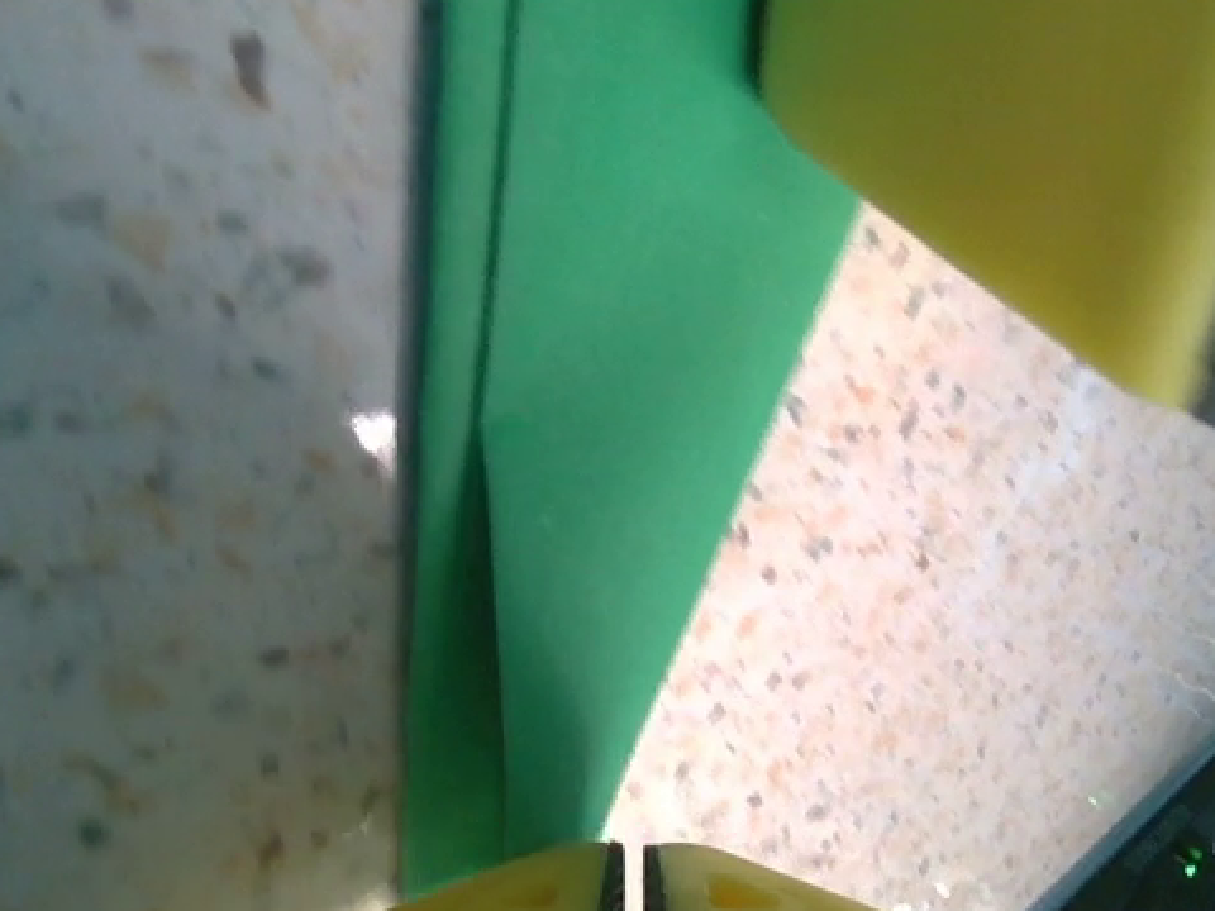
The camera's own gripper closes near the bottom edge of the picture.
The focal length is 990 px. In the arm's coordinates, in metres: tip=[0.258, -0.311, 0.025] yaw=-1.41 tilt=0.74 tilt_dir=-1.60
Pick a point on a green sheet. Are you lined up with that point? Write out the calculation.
Green sheet: at (634, 249)
Where the gripper would land if lowered straight down: (546, 804)
Error right in the picture: about 0.012 m
Error up in the picture: about 0.055 m
Picture right, in the arm's axes = (cos(yaw), sin(yaw)) = (cos(-1.41), sin(-1.41)) = (0.160, -0.987)
Picture up, in the arm's axes = (-sin(yaw), cos(yaw)) = (0.987, 0.160)
Move = error right * picture right + error up * picture up = 0.012 * (0.160, -0.987) + 0.055 * (0.987, 0.160) = (0.056, -0.003) m
Target = tip + move = (0.258, -0.311) + (0.056, -0.003) = (0.314, -0.314) m
Length of the move = sqrt(0.056^2 + (-0.003)^2) = 0.056 m
Lined up (within 0.02 m)? 0.056 >= 0.02, so no
